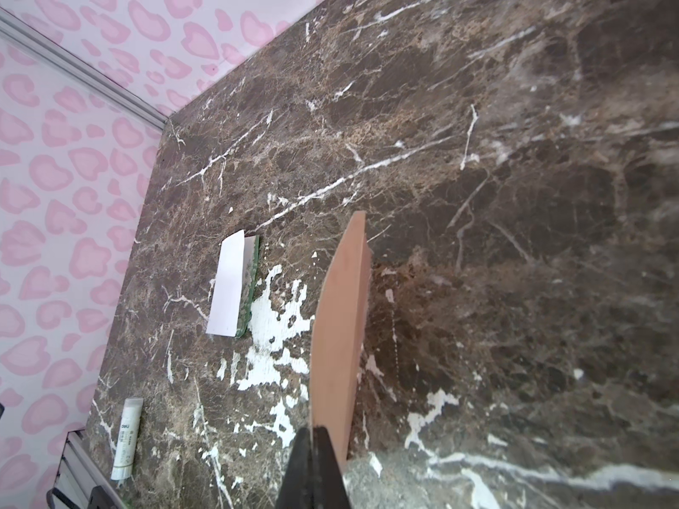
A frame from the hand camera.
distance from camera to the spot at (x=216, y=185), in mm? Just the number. 462
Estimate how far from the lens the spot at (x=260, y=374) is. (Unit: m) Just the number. 0.306
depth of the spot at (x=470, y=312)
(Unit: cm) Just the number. 21.4
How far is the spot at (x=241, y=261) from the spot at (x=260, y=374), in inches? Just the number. 4.9
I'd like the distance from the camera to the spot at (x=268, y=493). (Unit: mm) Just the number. 264
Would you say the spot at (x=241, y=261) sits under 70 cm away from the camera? Yep.
